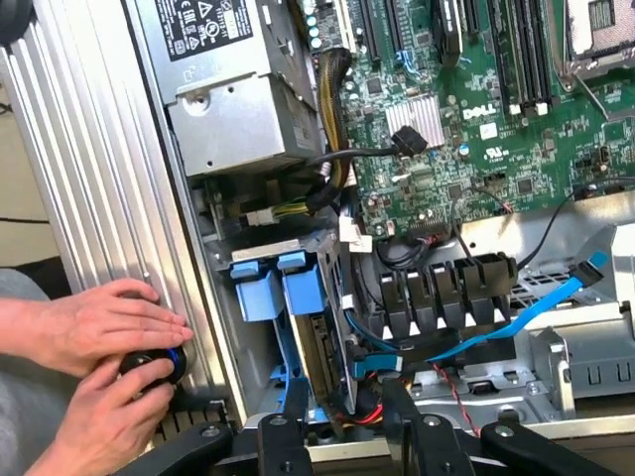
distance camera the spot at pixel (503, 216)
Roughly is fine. Its depth is about 363 mm.
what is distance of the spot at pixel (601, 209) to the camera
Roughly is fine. Around 347 mm.
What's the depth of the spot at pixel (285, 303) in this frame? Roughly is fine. 268 mm from the camera.
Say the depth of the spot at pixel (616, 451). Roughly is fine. I'd estimate 217 mm.
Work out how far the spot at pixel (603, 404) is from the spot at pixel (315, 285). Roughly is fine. Best guess: 233 mm.
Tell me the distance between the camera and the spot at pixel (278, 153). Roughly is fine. 222 mm or so.
